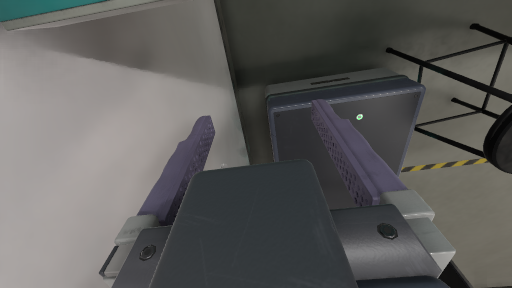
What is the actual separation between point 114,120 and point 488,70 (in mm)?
1282

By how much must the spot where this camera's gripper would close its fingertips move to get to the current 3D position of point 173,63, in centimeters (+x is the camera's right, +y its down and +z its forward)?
(-12.1, -9.2, 12.2)

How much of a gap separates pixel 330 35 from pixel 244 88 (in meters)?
0.38

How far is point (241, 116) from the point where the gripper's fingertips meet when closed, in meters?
0.70

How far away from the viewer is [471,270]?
1733mm

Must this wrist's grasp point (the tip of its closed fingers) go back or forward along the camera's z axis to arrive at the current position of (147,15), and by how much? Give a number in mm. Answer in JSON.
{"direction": "forward", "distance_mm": 69}

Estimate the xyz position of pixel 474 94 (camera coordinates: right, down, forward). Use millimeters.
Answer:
(949, -215, 883)

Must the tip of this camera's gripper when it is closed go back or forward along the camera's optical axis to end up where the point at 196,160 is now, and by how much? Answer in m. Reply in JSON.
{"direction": "back", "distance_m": 0.043}

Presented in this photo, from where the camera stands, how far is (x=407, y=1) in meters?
0.70

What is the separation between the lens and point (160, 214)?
0.279ft

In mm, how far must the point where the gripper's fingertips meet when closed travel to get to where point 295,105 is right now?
493

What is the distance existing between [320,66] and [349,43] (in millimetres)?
127

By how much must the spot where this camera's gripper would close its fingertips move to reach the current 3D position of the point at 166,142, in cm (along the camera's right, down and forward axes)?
(-11.1, 2.0, 7.5)

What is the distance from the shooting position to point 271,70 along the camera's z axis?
82.6 centimetres

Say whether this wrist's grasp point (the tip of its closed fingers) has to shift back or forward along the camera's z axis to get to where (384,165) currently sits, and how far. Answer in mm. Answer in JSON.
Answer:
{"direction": "back", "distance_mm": 79}

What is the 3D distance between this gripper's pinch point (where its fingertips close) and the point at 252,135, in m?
0.83

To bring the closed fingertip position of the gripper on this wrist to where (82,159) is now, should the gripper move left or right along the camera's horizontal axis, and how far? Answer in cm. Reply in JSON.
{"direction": "left", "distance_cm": 11.8}

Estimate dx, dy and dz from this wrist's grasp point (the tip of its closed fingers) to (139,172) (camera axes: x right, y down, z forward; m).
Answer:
(-0.112, 0.048, 0.020)

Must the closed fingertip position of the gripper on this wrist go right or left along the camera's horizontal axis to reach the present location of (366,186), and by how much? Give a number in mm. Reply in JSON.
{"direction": "right", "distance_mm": 40}

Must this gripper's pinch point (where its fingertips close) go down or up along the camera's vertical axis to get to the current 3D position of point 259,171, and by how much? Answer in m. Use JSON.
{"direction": "down", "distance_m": 0.029}
